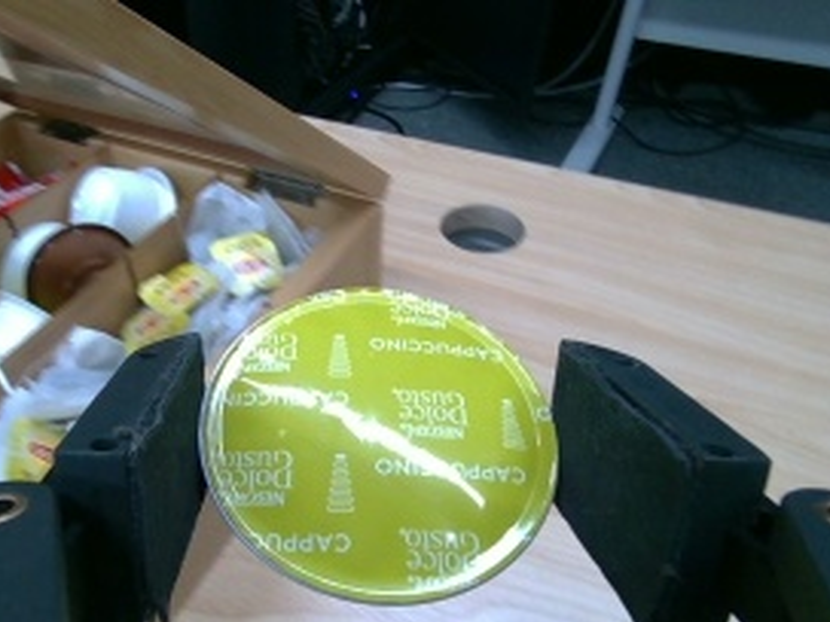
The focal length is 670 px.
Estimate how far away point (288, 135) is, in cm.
22.1
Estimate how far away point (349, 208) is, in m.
0.287
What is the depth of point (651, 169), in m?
1.650
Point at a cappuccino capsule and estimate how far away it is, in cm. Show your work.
Location: (376, 431)
Opposite edges: (202, 446), (553, 446)
Size in pixels = 553 - 202 = 351 px
Real size ≈ 4.7 cm
Distance = focal length × real size / size in pixels = 670 × 4.7 / 351 = 9.0 cm
